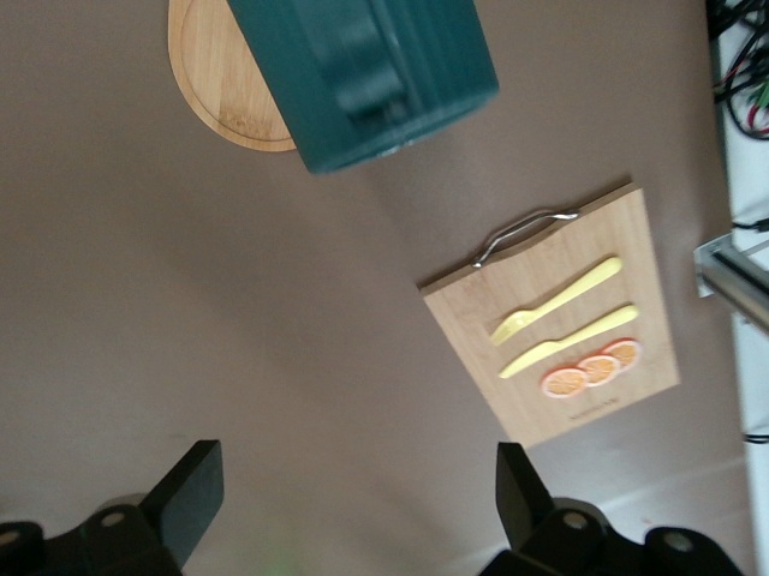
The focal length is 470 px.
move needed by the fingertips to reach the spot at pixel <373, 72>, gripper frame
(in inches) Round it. Right: 0 inches, then up: 5 inches, then back: 1 inch.
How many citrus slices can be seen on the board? Three slices
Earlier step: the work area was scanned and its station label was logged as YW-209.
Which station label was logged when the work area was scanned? The station label logged was YW-209.
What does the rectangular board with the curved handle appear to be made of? The board appears to be made of light-coloured wood.
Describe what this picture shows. Two black gripper fingers reach over a brownish surface holding a board with yellow cutlery and orange slices on it, a teal object, a round wooden piece and some cables at the side.
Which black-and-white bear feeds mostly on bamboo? The giant panda
